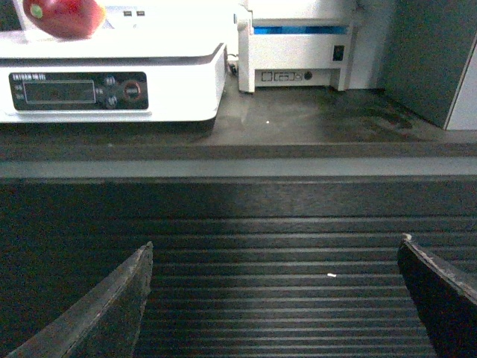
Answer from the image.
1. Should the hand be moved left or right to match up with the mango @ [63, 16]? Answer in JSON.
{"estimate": "left"}
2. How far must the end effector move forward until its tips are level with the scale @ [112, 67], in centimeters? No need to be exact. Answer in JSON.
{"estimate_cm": 22}
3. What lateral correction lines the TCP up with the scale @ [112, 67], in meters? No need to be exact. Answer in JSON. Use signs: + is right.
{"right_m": -0.13}
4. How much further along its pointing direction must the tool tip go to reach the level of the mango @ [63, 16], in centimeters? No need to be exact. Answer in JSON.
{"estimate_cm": 27}
